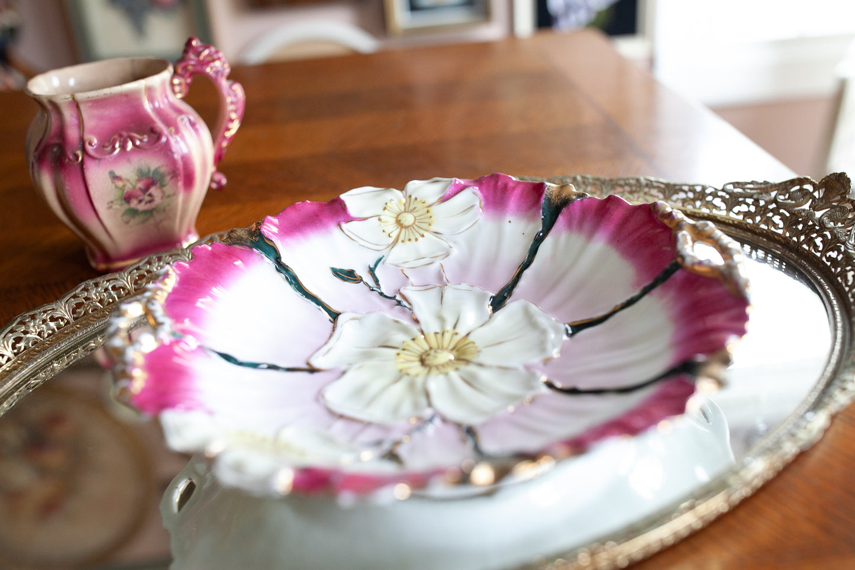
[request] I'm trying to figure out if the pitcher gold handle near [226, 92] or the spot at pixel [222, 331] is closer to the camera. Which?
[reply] the spot at pixel [222, 331]
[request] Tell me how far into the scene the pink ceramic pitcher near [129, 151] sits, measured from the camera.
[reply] around 54.3 centimeters
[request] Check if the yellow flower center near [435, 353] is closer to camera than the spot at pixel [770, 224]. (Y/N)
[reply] Y
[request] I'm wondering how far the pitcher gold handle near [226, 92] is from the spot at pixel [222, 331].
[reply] around 22.2 centimeters
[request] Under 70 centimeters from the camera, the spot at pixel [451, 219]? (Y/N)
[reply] Y
